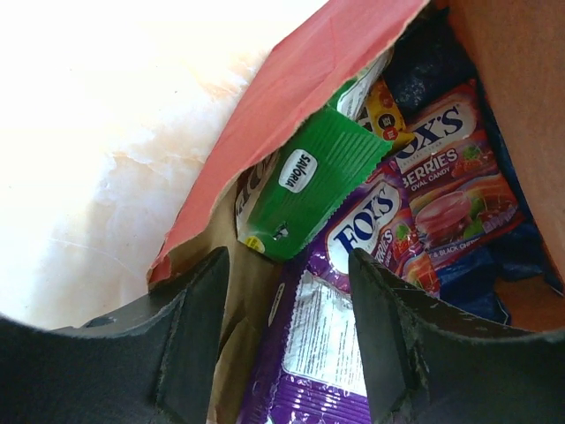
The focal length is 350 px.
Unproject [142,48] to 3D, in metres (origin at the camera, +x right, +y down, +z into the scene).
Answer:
(-0.076, -0.087, 0.180)

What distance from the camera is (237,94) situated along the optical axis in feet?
0.745

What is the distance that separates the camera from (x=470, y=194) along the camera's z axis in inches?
12.11

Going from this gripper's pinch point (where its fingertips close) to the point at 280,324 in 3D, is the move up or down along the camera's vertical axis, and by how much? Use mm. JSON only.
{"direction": "down", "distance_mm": 37}

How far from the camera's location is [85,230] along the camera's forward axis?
13.8 centimetres

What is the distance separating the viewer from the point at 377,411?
0.100m

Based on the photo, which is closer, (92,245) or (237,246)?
(92,245)

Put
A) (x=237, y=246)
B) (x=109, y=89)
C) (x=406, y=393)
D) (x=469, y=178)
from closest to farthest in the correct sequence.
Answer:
1. (x=406, y=393)
2. (x=109, y=89)
3. (x=237, y=246)
4. (x=469, y=178)

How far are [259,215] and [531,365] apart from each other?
4.80 inches

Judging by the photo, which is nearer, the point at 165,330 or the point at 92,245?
the point at 165,330

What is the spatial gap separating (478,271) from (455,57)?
7.66 inches

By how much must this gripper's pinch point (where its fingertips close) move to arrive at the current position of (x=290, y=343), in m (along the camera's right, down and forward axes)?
(0.001, 0.044, 0.018)

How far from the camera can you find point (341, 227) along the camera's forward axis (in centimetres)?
23.3

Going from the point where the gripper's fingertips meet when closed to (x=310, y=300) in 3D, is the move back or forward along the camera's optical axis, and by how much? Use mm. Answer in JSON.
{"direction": "forward", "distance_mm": 33}

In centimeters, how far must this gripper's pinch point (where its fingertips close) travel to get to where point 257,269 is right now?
5.4

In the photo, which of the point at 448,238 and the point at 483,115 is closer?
the point at 483,115

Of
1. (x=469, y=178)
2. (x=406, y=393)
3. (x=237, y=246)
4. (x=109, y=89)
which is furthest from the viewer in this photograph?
(x=469, y=178)

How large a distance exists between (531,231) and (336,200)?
0.950ft

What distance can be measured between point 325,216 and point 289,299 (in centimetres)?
5.9

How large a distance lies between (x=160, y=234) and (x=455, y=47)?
0.246 metres

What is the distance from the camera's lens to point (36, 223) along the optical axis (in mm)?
126

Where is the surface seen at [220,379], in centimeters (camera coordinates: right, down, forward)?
(-3.2, 8.0, 16.5)

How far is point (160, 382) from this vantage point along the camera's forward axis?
72 millimetres

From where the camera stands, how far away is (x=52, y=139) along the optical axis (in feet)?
0.450

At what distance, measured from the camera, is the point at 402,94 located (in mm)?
278

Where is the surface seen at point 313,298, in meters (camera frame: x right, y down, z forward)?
(0.014, 0.046, 0.185)

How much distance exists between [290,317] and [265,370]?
27 mm
